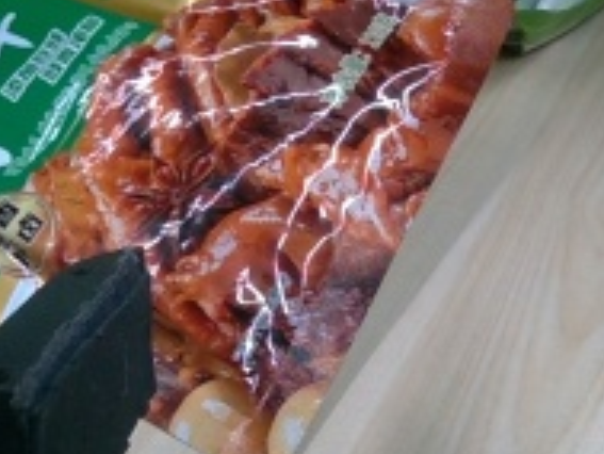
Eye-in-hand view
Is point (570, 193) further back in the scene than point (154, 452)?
yes
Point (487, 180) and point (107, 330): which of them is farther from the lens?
point (487, 180)
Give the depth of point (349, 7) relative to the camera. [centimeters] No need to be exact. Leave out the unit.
22
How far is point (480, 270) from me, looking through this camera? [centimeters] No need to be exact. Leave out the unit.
21
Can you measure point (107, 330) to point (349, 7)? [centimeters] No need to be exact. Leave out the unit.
16
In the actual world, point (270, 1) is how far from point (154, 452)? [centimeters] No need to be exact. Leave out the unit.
14
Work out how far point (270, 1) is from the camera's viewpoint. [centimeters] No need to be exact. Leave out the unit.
22
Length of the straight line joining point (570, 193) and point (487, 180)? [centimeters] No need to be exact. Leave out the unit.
3
